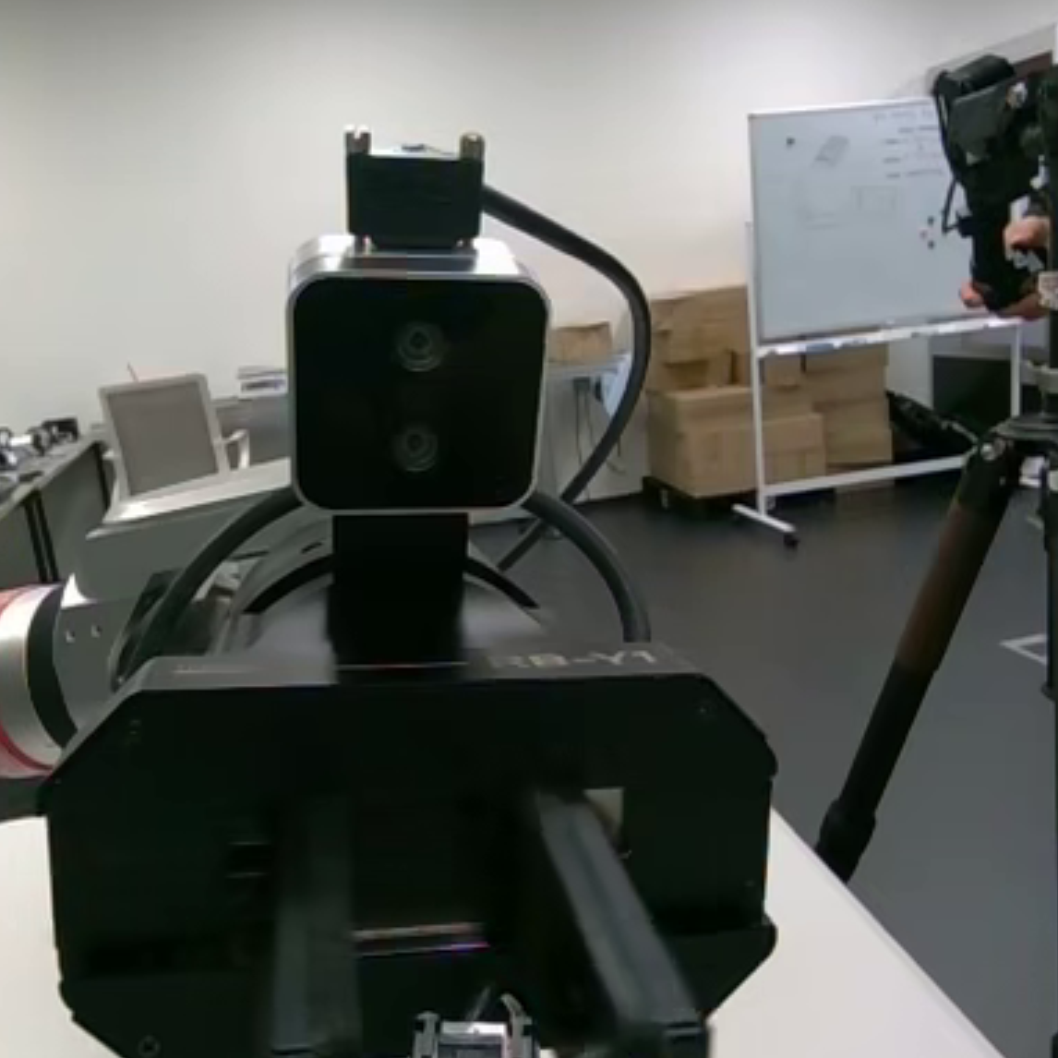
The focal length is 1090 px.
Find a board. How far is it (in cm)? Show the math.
Position in the image: (848, 217)
Edges: (843, 105), (866, 328)
Span in the image = sqrt((866 - 843)**2 + (328 - 105)**2) = 224 px
Real span ~ 85.6 cm
Distance from the camera = focal length * real span / span in the image = 1090 * 85.6 / 224 = 416.5 cm
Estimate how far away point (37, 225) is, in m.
4.584
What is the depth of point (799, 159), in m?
4.184
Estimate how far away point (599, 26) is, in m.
4.823
